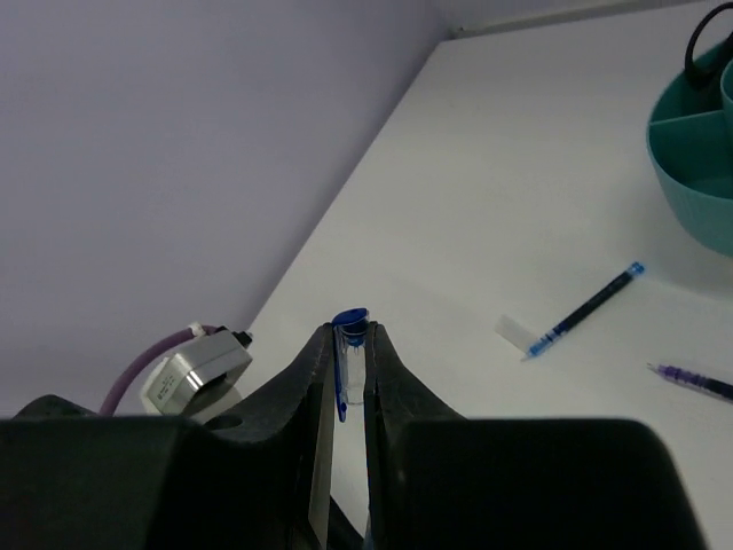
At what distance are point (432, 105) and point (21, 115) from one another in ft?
1.695

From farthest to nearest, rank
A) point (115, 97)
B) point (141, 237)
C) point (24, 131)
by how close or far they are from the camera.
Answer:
point (141, 237) → point (115, 97) → point (24, 131)

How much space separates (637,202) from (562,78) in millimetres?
212

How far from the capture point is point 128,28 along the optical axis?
528 millimetres

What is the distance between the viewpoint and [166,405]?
9.02 inches

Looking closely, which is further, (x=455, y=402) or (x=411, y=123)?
(x=411, y=123)

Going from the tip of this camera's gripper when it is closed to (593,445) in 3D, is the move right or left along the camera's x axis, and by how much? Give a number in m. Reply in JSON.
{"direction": "right", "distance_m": 0.022}

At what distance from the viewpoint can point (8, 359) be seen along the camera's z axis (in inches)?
22.02

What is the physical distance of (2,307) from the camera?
0.540 m

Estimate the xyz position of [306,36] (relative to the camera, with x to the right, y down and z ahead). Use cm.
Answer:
(-8.9, -34.6, 64.2)

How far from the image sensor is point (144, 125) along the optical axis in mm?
566

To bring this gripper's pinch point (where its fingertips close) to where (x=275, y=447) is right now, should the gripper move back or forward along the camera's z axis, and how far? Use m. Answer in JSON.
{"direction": "back", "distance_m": 0.094}

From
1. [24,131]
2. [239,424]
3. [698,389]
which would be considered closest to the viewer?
[239,424]

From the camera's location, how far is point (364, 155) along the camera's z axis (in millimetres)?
746

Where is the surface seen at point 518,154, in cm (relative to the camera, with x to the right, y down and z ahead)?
(16.9, -14.0, 50.9)

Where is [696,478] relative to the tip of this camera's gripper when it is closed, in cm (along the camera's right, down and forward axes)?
(20.7, 10.4, 12.6)

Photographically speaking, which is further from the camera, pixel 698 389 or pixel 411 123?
pixel 411 123

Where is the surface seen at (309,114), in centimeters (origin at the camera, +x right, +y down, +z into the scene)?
(-8.9, -24.7, 67.9)

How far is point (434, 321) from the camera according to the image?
1.546 feet

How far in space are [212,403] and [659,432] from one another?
0.942ft

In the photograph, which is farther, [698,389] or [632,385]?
[632,385]

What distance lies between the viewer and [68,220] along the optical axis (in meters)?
0.550

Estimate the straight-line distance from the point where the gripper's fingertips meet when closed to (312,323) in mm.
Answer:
465

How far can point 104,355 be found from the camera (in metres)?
0.620

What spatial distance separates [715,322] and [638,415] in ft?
0.272

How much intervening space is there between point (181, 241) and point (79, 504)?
2.136ft

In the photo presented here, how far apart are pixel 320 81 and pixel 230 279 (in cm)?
32.5
